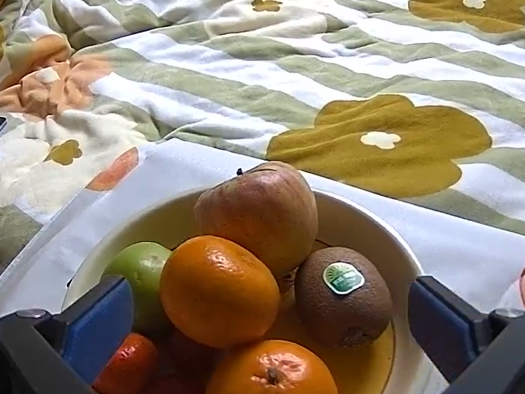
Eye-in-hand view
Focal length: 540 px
camera depth of the bowl = 12.6 inches
required jaw opening for the orange @ 220,294 = 2.2 inches
shallower of the green apple @ 139,262 and the orange @ 220,294 = the orange
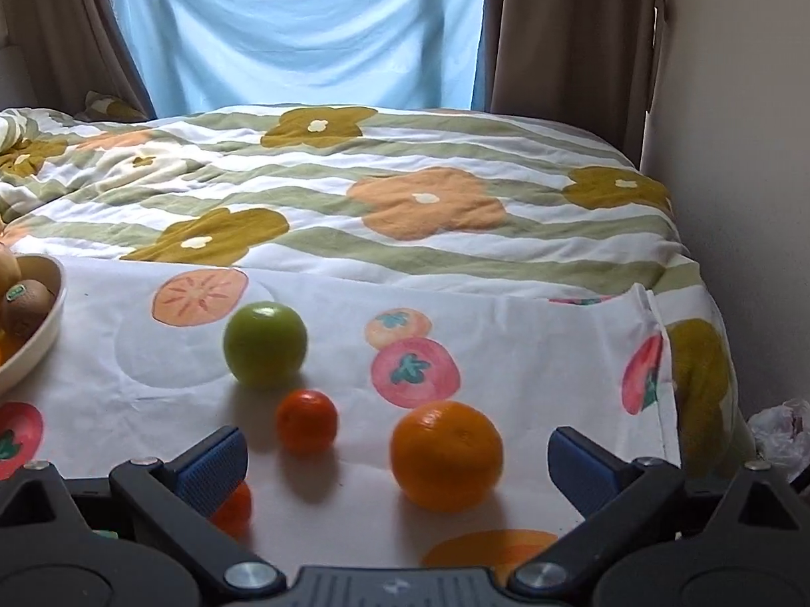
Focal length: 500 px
camera depth of the green fruit @ 263,333 = 11.4 inches
shallower of the flowered quilt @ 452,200 and the orange @ 444,444 = the orange
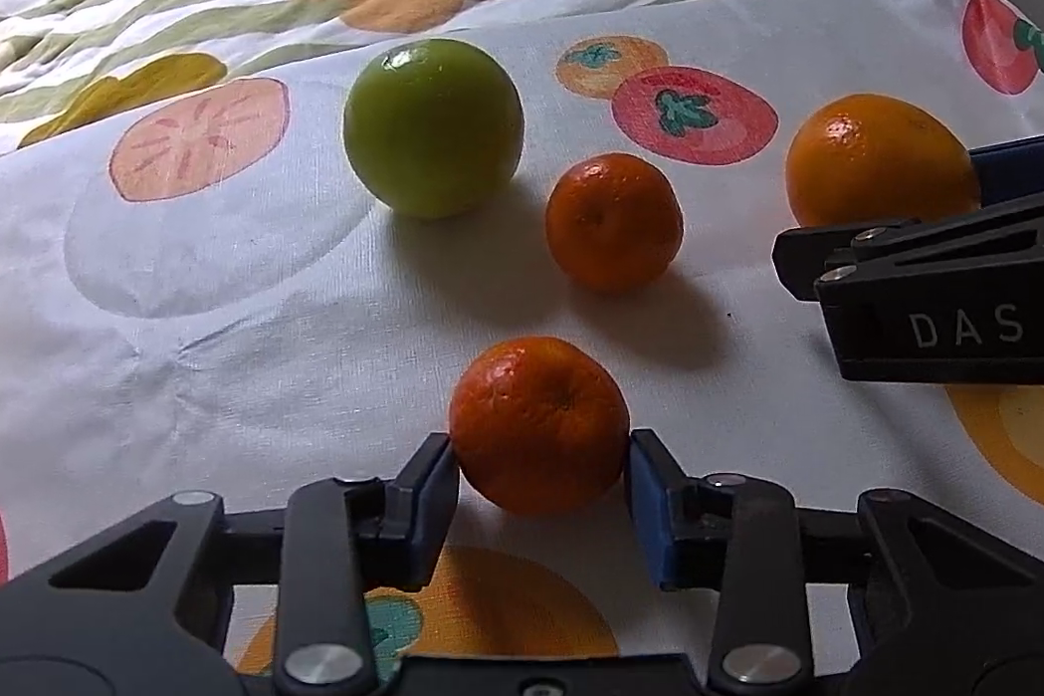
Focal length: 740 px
camera depth of the red tomato @ 691,115 = 10.3 inches
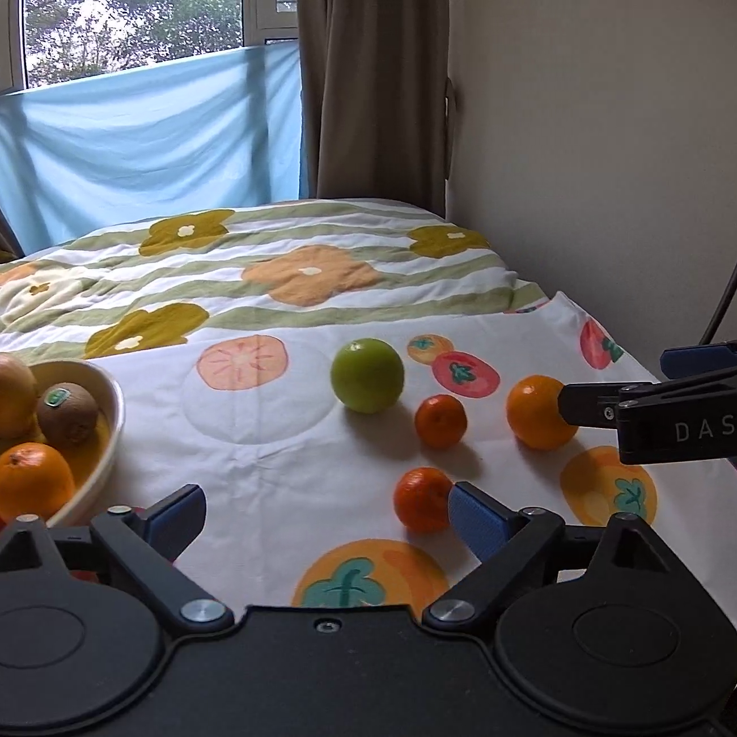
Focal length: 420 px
camera depth of the red tomato @ 459,372 = 13.9 inches
